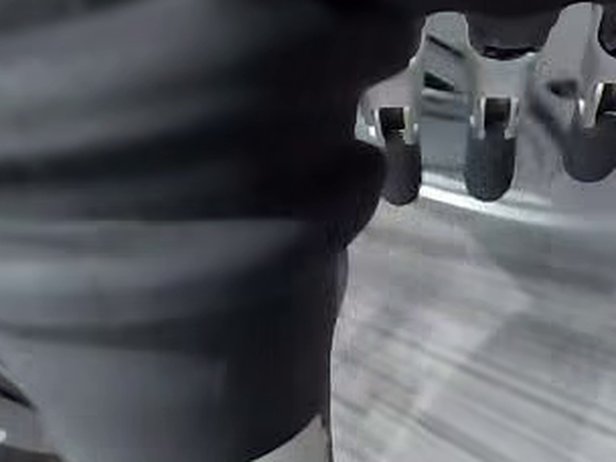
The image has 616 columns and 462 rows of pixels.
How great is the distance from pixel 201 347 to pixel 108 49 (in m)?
0.026

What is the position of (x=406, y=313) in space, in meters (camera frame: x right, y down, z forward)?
(0.155, 0.129, 0.958)

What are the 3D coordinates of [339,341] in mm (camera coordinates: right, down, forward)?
(55, 195, 1076)

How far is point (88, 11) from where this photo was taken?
0.165 feet

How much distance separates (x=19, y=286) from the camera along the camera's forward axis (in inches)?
2.31

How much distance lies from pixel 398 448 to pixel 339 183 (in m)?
0.906

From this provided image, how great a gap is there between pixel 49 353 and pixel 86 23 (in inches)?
1.17

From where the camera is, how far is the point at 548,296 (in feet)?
2.461

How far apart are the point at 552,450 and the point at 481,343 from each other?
180mm

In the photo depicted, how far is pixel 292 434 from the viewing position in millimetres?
64

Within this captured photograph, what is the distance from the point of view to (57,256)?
0.192 ft

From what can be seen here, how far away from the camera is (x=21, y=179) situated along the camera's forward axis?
0.184 feet

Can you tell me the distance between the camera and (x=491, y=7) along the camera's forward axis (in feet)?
0.268

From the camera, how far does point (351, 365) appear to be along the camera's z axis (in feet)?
3.388

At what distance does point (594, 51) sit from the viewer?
0.130m

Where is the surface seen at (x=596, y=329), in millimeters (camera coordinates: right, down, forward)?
(342, 115, 683)

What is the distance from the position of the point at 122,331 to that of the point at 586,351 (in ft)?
2.393
